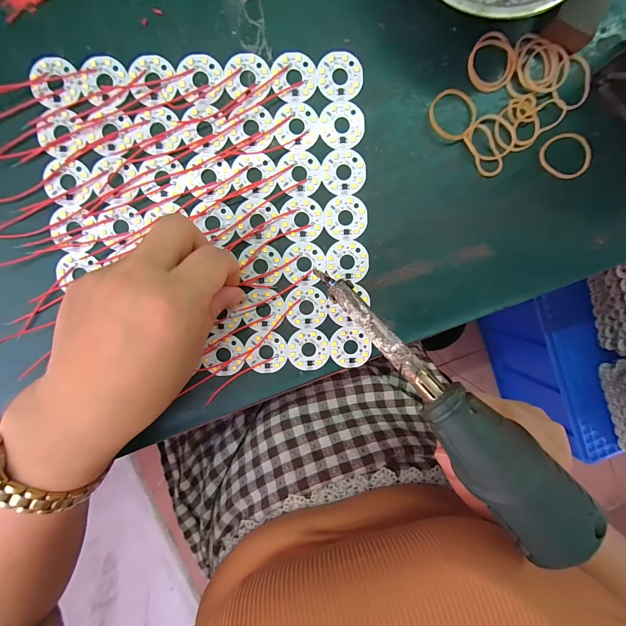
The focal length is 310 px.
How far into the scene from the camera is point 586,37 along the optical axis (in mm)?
204

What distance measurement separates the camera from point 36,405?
15.0 centimetres

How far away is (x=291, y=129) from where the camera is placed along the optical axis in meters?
0.21

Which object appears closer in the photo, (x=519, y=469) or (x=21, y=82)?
(x=519, y=469)

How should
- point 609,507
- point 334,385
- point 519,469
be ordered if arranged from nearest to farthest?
point 519,469 < point 334,385 < point 609,507

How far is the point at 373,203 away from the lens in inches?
8.67

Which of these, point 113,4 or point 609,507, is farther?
point 609,507

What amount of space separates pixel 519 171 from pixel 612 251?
3.73 inches

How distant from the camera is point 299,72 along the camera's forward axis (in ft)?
0.68

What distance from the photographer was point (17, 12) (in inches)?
7.62

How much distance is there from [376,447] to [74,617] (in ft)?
2.52

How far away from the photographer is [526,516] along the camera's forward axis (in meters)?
0.14

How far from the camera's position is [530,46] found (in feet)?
0.69

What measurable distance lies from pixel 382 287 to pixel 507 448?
0.12 m

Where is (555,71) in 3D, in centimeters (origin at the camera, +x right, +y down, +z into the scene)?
(16.7, -16.7, 21.5)

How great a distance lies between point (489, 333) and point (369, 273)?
3.046 feet

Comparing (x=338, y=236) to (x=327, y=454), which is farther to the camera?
(x=327, y=454)

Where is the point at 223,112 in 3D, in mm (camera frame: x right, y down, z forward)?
(-60, -134, 208)

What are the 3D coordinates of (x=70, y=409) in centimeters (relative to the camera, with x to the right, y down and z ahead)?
(-11.6, 4.6, 14.9)

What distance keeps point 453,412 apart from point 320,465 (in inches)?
6.24

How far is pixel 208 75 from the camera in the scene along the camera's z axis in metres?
0.20

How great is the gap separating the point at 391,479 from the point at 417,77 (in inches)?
12.22

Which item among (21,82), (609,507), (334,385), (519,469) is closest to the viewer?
(519,469)
